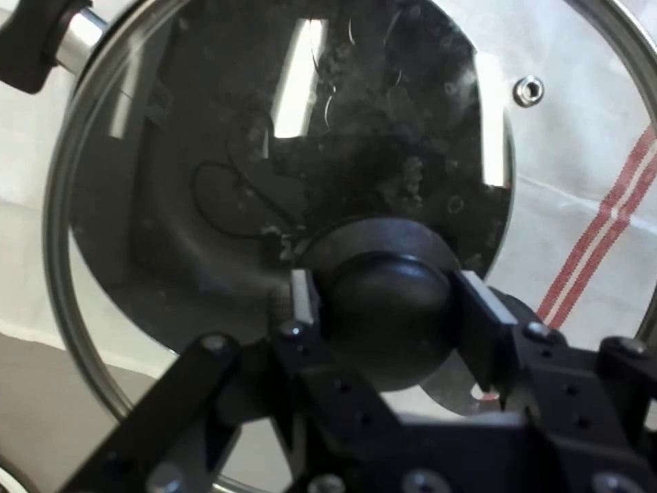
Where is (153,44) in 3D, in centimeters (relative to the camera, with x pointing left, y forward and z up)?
(6.5, 18.3, 7.5)

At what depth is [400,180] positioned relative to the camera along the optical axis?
20.0cm

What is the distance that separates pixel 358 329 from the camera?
0.501 feet

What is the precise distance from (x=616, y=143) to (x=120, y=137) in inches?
13.04

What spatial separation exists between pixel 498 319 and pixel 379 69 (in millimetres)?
104

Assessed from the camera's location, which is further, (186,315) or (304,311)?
(186,315)

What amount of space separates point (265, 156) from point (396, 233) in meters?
0.064

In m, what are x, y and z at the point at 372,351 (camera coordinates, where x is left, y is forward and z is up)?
(-0.013, 0.154, -0.032)

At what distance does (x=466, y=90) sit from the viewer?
0.194 metres

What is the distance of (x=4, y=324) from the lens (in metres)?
0.459

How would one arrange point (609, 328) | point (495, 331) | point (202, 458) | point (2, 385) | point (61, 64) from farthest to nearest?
point (2, 385)
point (609, 328)
point (61, 64)
point (495, 331)
point (202, 458)

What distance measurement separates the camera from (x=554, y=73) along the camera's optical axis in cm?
35.2

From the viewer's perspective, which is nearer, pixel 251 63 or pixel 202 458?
pixel 202 458

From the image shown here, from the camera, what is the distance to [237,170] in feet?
0.646

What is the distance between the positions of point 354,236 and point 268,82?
70 mm

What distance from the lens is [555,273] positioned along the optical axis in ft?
1.336

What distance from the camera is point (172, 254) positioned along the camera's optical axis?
0.204 m

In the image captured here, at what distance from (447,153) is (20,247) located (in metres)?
0.396

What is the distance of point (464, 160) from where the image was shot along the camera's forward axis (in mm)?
200

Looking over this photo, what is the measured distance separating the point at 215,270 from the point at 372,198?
0.233 ft

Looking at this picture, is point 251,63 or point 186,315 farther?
point 186,315

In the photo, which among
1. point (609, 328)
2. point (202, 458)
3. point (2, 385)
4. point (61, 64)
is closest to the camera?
point (202, 458)

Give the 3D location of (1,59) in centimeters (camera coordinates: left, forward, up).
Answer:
(18.0, 26.3, 10.3)
